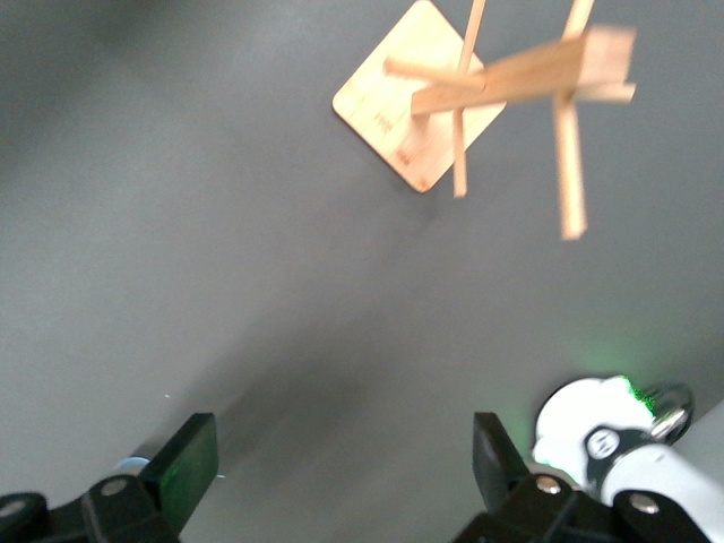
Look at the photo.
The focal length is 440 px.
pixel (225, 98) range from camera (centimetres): 50
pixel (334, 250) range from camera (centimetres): 57
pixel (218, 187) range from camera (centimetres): 53
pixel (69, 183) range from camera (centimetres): 50
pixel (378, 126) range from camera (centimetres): 52
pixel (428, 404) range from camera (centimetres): 66
